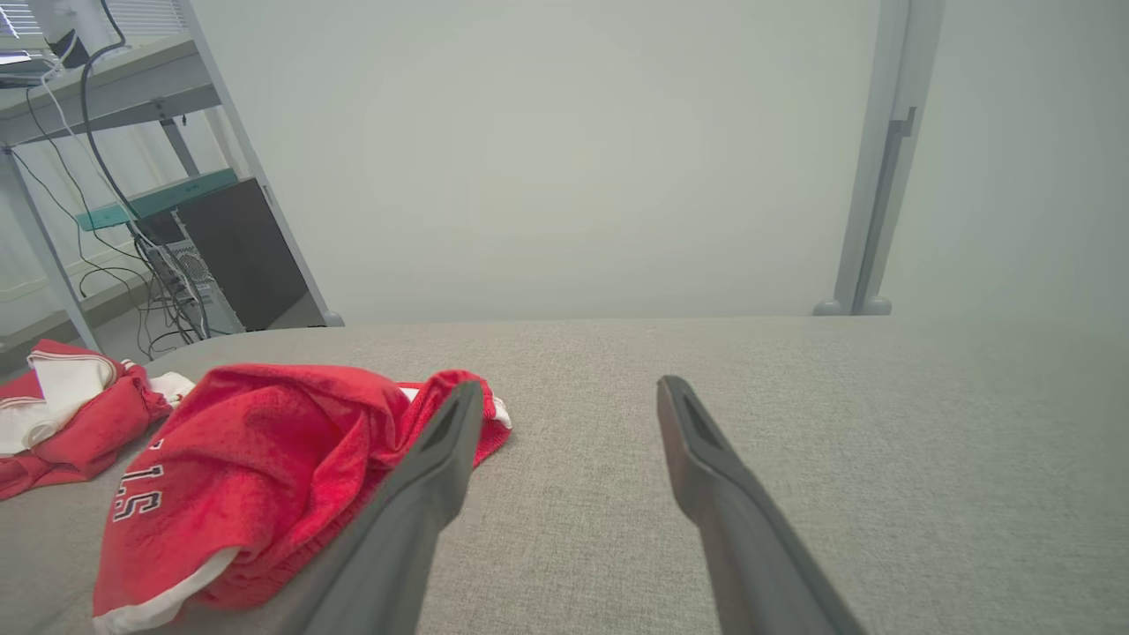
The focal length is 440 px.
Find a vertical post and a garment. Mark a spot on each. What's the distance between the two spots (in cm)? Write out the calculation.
Vertical post: pixel (170, 129), depth ≈ 112.9 cm
Garment: pixel (268, 459), depth ≈ 20.3 cm
Gap across the image ≈ 107.5 cm
Depth gap = 112.9 − 20.3 = 92.6 cm
Straight-line distance = √(gap across the image² + depth gap²) = √(107.5² + 92.6²) = 141.9 cm
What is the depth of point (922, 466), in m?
0.24
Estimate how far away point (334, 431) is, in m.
0.23
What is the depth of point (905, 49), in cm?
49.0
